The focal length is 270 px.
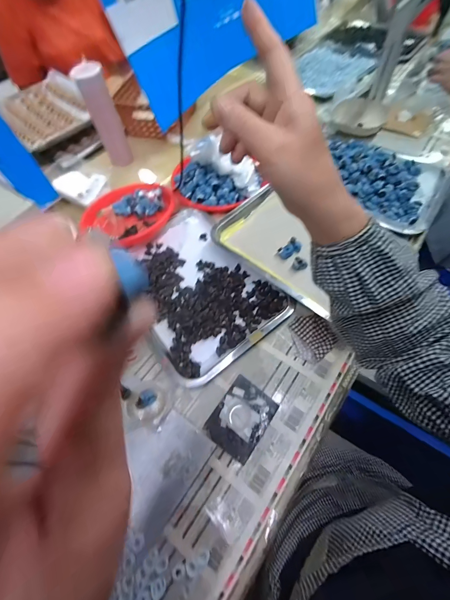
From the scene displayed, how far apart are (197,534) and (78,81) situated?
2.865 ft

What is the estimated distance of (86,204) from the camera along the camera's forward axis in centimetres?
65.3

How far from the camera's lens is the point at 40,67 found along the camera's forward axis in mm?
1010

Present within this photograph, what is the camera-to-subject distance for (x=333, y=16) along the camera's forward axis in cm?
128.4

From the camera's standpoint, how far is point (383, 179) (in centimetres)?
60.2

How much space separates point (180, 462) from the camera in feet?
1.237

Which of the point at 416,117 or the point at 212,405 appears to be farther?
the point at 416,117

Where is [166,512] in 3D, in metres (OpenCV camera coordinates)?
(-0.077, 0.282, 0.354)

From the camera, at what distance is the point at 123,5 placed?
547 mm

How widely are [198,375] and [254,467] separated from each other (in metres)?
0.153

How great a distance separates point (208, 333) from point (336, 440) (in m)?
0.350

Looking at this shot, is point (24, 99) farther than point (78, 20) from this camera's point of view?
No

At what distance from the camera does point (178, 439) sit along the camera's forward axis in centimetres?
39.1

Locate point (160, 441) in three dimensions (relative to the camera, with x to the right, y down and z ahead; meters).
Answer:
(-0.094, 0.206, 0.390)

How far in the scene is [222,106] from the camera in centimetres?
19.8

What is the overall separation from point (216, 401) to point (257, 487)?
128mm

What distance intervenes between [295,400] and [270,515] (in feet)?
0.498

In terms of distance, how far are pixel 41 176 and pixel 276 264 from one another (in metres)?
0.538

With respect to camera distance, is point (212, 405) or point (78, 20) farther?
point (78, 20)

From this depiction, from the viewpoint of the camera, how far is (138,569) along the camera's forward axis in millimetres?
324

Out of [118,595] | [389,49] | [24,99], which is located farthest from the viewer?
[24,99]

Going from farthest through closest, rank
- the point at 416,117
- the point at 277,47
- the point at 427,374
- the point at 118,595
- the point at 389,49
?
the point at 416,117
the point at 389,49
the point at 118,595
the point at 427,374
the point at 277,47

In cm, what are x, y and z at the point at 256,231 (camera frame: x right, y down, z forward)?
(6.6, -14.3, 55.9)
